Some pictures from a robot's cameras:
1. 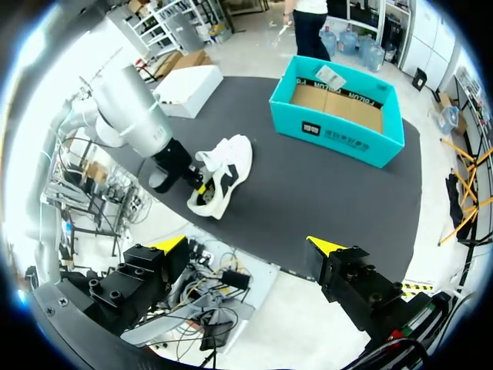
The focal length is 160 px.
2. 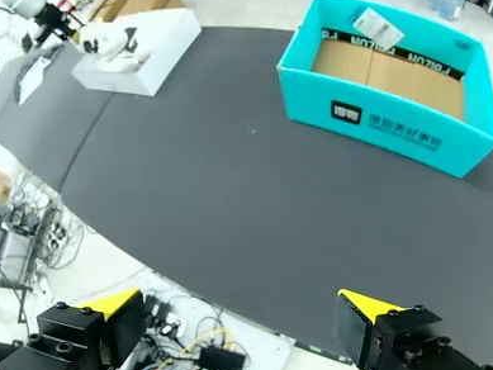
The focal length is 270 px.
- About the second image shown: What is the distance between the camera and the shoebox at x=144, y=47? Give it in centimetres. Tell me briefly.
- Maybe 71.1 centimeters.
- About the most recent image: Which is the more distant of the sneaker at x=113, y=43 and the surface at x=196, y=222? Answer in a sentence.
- The sneaker at x=113, y=43 is the farther one.
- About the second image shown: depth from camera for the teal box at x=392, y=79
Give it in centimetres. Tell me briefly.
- About 53.3 centimeters from the camera.
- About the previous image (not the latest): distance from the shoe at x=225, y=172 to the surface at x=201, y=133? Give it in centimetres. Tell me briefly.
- Looks like 28.6 centimeters.
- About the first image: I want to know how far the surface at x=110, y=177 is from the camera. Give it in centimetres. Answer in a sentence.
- I'd say 181.5 centimeters.
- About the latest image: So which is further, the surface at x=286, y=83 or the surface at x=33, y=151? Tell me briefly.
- Probably the surface at x=33, y=151.
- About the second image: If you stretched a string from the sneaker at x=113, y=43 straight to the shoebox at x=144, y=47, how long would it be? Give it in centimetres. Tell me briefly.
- Looks like 11.7 centimeters.
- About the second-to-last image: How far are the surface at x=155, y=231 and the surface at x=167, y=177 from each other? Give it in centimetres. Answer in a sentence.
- It's about 147.2 centimeters.
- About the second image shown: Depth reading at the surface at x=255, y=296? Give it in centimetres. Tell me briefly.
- About 45.4 centimeters from the camera.
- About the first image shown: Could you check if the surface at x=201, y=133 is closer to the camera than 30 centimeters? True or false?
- False.
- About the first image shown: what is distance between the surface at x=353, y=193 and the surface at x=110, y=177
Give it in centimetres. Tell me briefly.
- About 276.5 centimeters, straight-line.
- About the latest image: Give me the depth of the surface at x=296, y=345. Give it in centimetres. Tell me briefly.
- Depth: 102.0 centimeters.
